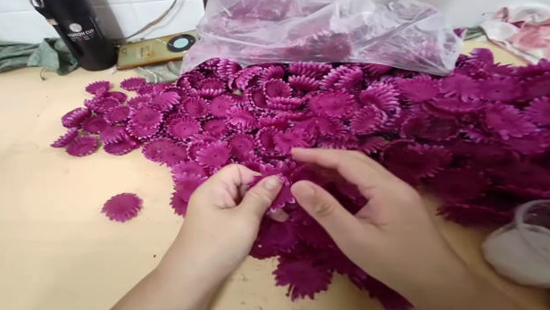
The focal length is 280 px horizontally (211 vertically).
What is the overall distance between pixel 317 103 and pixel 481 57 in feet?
0.64

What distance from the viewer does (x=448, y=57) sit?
0.33 meters

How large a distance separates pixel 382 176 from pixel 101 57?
0.50 metres

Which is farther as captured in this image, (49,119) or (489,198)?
(49,119)

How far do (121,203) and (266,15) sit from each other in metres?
0.35

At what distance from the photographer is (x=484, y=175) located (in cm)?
29.1

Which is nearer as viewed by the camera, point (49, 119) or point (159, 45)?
point (49, 119)

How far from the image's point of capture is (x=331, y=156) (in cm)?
21.4

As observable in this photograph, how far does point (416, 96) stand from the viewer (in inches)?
12.49

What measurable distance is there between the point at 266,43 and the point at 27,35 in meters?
0.53

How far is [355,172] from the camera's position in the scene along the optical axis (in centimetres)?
20.0

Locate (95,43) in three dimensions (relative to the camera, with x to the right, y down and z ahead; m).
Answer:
(-0.303, -0.249, 0.397)

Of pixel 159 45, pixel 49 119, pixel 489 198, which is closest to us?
pixel 489 198

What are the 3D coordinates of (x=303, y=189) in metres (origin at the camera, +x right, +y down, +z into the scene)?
(0.015, 0.026, 0.181)

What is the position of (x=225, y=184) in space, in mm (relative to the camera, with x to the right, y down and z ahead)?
(-37, 28, 210)

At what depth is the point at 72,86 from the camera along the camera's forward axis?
42.1 centimetres

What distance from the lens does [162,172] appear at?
31.5cm

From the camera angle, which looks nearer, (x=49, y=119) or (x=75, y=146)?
(x=75, y=146)

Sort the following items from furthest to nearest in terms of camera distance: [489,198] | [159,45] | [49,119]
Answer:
[159,45] → [49,119] → [489,198]

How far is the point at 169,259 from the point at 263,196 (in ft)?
0.26

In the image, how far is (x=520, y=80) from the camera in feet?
1.02

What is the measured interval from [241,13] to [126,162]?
0.967 ft

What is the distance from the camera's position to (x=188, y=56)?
0.38m
